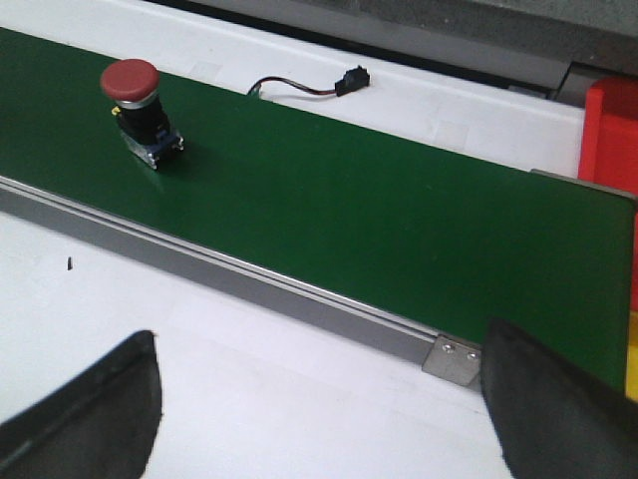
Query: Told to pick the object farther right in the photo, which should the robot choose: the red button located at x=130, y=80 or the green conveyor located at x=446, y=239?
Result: The green conveyor.
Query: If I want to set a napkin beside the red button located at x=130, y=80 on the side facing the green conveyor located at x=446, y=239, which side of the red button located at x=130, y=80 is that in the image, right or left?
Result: Right.
